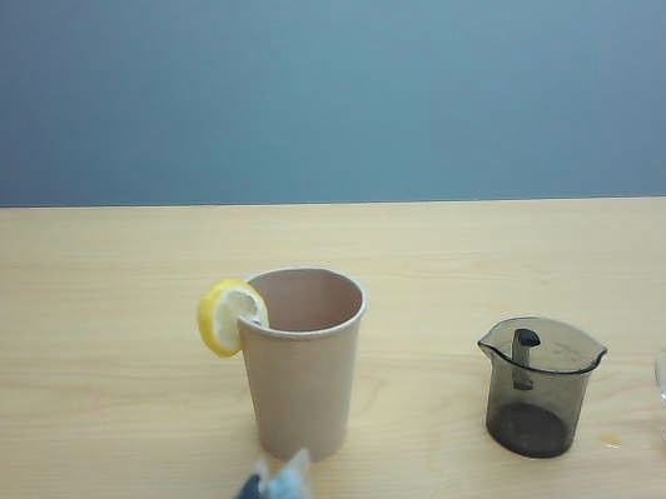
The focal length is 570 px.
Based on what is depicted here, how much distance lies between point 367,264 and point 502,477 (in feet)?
0.904

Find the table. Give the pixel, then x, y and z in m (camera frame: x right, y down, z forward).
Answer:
[61, 445], at (-0.160, 0.116, 0.331)

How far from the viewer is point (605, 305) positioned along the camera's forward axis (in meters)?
0.479

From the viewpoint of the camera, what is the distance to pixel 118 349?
422mm

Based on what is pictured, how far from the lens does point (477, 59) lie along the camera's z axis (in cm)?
66.1

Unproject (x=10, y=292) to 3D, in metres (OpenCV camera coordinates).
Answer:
(-0.290, 0.038, 0.507)

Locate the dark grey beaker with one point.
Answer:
(536, 389)

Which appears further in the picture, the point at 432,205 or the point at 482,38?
the point at 432,205

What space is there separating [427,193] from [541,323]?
0.403 metres

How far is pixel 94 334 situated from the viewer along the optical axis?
44.2cm

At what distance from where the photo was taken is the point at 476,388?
0.380 meters

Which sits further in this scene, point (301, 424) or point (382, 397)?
point (382, 397)

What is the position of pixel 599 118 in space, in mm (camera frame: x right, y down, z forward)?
(317, -156, 694)

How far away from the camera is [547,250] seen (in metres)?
0.583

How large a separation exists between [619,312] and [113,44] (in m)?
0.580

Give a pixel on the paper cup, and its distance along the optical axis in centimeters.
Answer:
(304,370), 28.2 centimeters

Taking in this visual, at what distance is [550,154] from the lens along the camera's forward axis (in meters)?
0.711

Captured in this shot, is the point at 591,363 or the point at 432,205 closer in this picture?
the point at 591,363

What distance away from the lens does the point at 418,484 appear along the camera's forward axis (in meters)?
0.304

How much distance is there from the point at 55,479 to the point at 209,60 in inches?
19.09
